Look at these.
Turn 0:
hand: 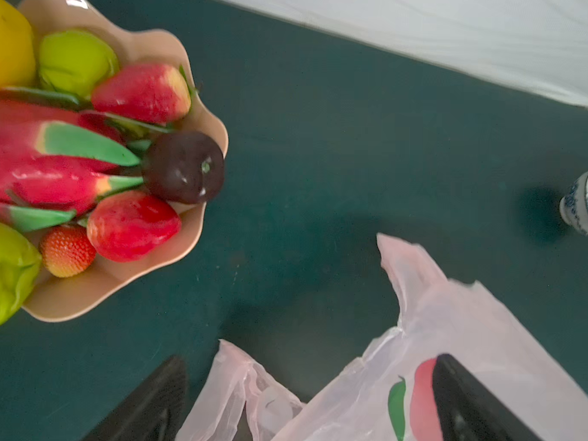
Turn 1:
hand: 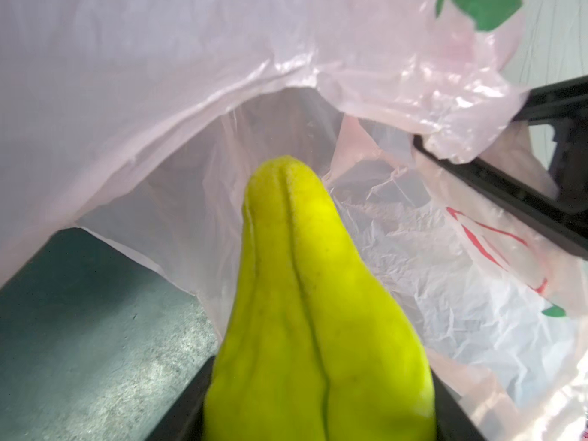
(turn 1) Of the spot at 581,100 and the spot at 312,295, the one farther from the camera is the spot at 581,100.
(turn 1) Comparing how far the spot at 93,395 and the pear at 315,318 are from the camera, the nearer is the pear at 315,318.
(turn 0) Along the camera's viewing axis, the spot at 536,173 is 47 centimetres out.
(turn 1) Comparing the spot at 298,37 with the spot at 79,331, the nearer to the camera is the spot at 298,37.
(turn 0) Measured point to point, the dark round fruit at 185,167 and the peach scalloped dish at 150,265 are 8 centimetres apart.
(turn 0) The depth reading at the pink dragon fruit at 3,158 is 20 centimetres.
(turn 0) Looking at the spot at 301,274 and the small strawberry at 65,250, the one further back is the spot at 301,274.
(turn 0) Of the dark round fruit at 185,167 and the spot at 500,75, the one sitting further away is the spot at 500,75.
